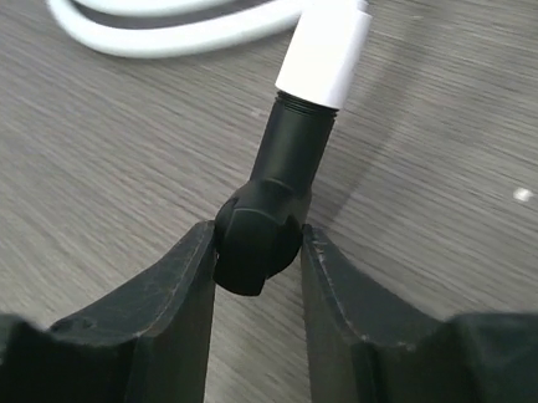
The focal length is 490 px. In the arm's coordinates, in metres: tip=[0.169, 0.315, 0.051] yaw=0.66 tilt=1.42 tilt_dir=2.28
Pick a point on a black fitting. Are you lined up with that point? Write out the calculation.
Black fitting: at (260, 222)
Going straight down, the gripper lands at: (257, 242)
Error right in the image ≈ 0.007 m
Error up in the image ≈ -0.003 m
Image right, in the arm's axes = (cos(yaw), sin(yaw)) = (cos(0.66), sin(0.66)) = (0.790, 0.613)
Image up, in the arm's axes = (-sin(yaw), cos(yaw)) = (-0.613, 0.790)
Move = error right × image right + error up × image up = 0.007 × (0.790, 0.613) + (-0.003) × (-0.613, 0.790) = (0.007, 0.002) m
Target = tip + move = (0.169, 0.315) + (0.007, 0.002) = (0.176, 0.317) m
Distance to move = √(0.007² + 0.002²) = 0.007 m
Lined up (within 0.02 m)? 0.007 < 0.02, so yes
